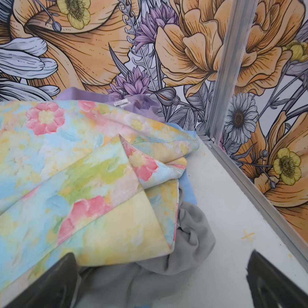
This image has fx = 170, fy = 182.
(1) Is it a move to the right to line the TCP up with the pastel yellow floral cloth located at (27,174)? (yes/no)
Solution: No.
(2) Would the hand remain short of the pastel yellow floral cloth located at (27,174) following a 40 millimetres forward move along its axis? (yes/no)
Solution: Yes.
